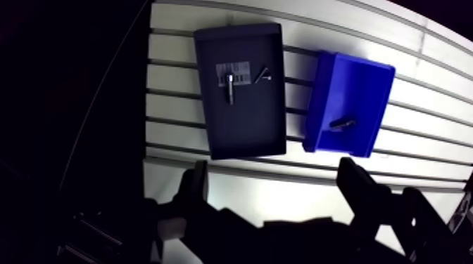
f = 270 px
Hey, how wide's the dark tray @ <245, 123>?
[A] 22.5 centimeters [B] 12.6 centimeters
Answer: B
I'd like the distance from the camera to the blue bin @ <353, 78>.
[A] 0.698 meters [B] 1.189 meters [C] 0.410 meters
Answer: C
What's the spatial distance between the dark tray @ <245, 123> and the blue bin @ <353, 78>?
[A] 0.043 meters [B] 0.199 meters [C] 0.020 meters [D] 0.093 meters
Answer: B
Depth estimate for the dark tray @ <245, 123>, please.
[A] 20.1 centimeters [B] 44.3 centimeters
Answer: B
